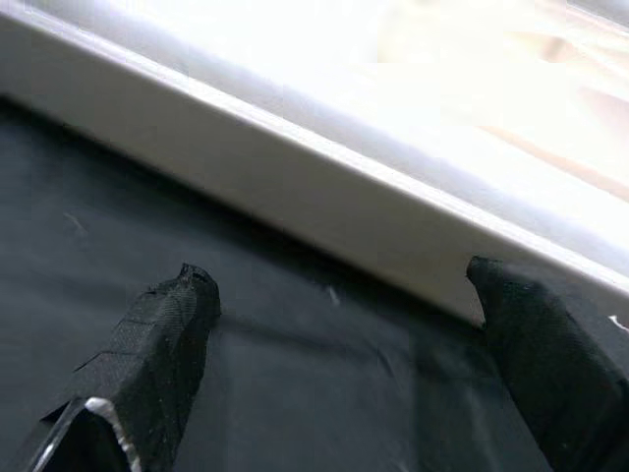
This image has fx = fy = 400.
How far is point (164,123) located from point (361,370) (centimetres)? -> 8.5 centimetres
From the camera, how far is point (281,275) (centimetres)? -> 12.3 centimetres
what is distance between point (108,86) and point (180,71)
[centimetres] -> 2.0 centimetres
Could you estimate how far point (164,123) is from the camera (centimetres)? -> 10.5 centimetres
Point (303,307) to point (281,275), how far (centimetres)? -> 1.2 centimetres
What's the distance from my viewpoint to point (303,307) (centimetres)? -> 12.0 centimetres
